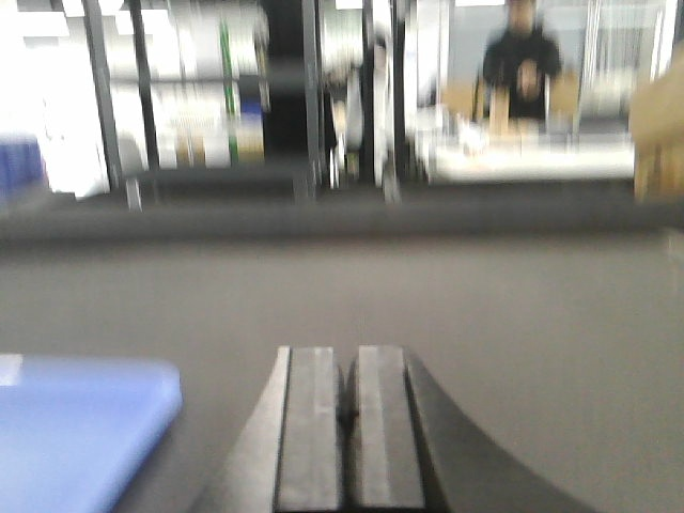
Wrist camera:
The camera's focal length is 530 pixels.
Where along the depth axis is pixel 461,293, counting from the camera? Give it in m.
0.730 meters.
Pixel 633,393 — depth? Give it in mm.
472 millimeters.
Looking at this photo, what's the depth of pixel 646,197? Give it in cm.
95.7 centimeters.
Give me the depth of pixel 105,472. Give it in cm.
36.1 centimeters.
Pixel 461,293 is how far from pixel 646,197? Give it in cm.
46.8 centimeters.
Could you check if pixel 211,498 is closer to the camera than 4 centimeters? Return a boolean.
False
